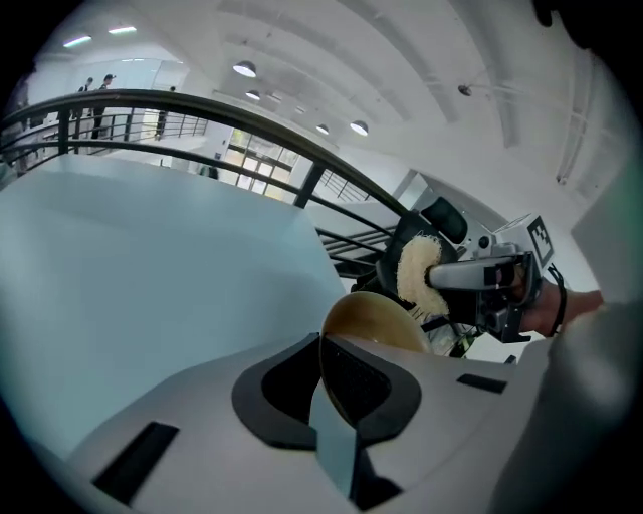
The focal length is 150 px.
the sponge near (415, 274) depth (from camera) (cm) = 14.0
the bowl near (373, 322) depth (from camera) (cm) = 14.1
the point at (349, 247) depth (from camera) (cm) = 321.2
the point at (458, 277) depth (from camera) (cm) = 11.1
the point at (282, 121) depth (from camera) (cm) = 469.4
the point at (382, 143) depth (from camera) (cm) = 388.4
